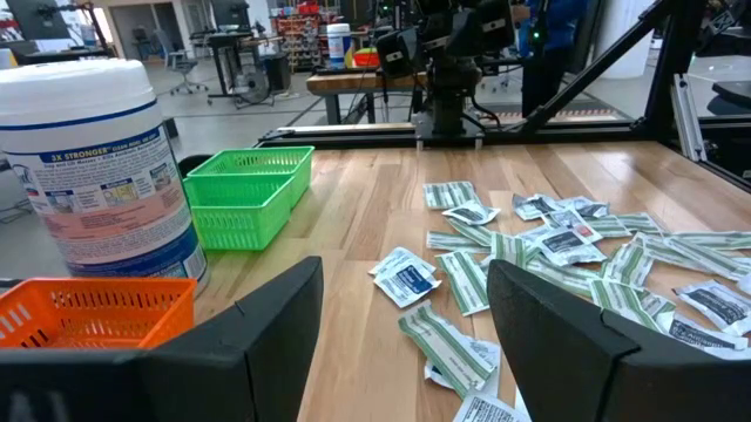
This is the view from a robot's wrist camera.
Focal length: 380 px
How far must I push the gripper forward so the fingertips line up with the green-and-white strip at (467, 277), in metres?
0.230 metres.

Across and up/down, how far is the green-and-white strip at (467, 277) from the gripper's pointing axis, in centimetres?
7.6 centimetres right, 12.8 centimetres down.

